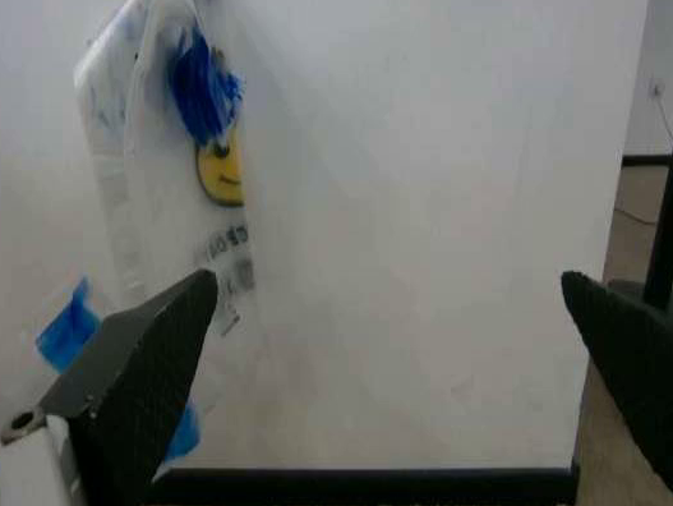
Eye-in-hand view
I'd like to know which is nearer the camera: the spot at pixel (273, 412) or the spot at pixel (353, 81).
1. the spot at pixel (273, 412)
2. the spot at pixel (353, 81)
Answer: 2.
What distance separates the spot at pixel (55, 68) from the spot at pixel (273, 412)?
1. 0.422 m
2. 0.236 m
Answer: 1.
How far into the scene is the spot at pixel (67, 120), counting from the camera?
1. 0.508 m
2. 0.260 m
Answer: 1.
How far back from the lens is the spot at pixel (281, 26)?
1. 0.113 m
2. 0.182 m
3. 0.473 m
4. 0.293 m
Answer: 3.
For this image, determine the depth of the spot at pixel (505, 410).
1. 0.156 m
2. 0.576 m
3. 1.106 m
4. 0.300 m
Answer: 2.
